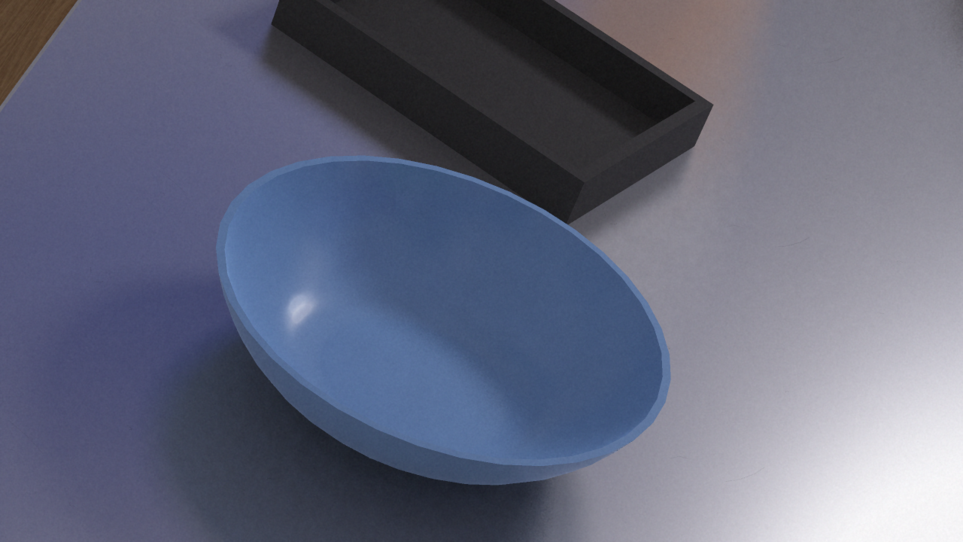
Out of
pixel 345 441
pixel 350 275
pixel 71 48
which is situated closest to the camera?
pixel 345 441

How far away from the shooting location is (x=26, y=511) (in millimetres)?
847

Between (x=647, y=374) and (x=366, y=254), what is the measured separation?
11.2cm

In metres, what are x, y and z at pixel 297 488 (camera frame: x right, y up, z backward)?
(-0.059, -0.070, -0.898)

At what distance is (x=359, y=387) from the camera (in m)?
0.945

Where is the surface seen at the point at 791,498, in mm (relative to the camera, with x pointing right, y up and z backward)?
(109, -80, -983)

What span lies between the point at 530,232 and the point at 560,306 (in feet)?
0.098

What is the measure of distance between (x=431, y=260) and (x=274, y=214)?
0.066m

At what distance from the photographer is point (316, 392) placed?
87.3 centimetres

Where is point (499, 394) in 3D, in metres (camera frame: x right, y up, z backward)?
(0.006, -0.043, -0.967)

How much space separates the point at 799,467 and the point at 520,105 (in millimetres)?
213

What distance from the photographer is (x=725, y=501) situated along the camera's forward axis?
969 millimetres

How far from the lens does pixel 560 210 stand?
1073 mm

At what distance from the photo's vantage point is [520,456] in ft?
3.083

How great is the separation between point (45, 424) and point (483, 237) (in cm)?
19.3

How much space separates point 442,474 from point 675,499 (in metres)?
0.110

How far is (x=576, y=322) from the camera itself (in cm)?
98.7

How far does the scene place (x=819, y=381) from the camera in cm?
104.8

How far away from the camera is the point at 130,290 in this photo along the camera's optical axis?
0.951m

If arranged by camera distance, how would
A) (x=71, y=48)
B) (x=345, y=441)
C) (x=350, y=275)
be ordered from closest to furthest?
(x=345, y=441) → (x=350, y=275) → (x=71, y=48)

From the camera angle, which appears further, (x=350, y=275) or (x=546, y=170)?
(x=546, y=170)
